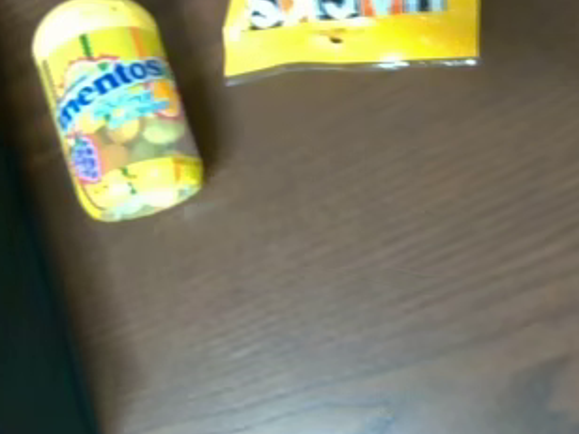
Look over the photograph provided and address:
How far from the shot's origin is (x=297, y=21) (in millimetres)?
277

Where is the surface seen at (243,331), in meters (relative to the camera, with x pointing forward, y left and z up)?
(0.294, 0.022, -0.056)

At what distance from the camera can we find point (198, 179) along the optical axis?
10.94 inches

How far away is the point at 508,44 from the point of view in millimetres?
270

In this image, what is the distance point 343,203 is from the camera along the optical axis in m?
0.285

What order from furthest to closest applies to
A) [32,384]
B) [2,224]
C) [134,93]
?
[2,224]
[32,384]
[134,93]

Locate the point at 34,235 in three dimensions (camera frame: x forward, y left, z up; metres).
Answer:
(0.324, 0.135, -0.010)

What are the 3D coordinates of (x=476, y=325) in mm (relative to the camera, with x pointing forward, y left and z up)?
(266, -83, -48)

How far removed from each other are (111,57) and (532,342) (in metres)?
0.218

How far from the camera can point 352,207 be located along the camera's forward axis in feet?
0.932

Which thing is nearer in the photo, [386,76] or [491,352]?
[491,352]

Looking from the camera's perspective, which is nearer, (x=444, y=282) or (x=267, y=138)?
(x=444, y=282)

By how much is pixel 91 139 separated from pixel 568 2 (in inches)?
8.38

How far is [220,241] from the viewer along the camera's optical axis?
0.300 m

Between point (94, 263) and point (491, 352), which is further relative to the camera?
point (94, 263)

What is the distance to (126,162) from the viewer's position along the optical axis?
255 millimetres

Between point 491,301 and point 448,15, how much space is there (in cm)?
12.5

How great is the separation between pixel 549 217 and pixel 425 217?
0.053 m

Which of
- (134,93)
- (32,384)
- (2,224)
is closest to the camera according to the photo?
(134,93)

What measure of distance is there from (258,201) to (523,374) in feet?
0.471

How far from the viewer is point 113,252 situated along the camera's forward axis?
0.316m

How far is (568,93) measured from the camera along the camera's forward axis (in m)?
0.262

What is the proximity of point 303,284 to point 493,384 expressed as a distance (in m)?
0.096
